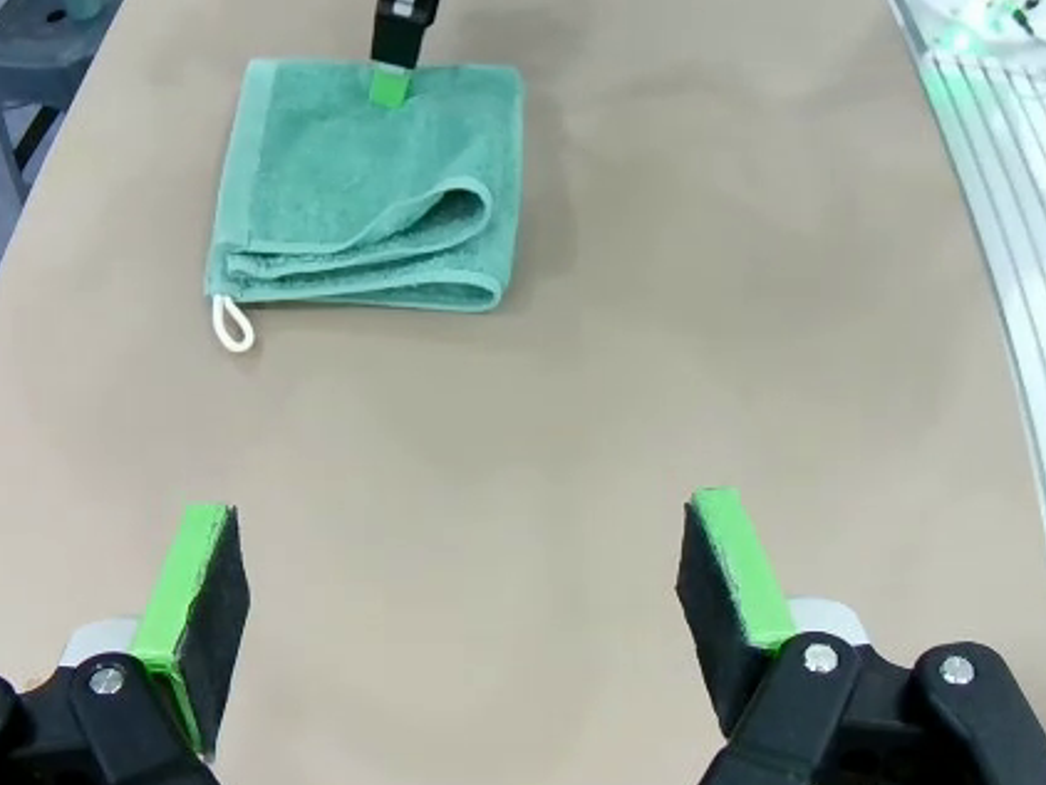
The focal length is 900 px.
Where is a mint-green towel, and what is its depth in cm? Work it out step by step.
Pixel: (355, 204)
Edges: (223, 177), (518, 190)
Size in the image = √((518 − 223)² + (190 − 177)²) = 295 px
Physical size ≈ 17.7 cm
Distance from the camera = focal length × physical size ÷ size in the image = 900 × 17.7 ÷ 295 = 54.0 cm
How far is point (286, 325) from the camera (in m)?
0.474
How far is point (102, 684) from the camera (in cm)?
9.0
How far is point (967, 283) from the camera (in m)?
0.482
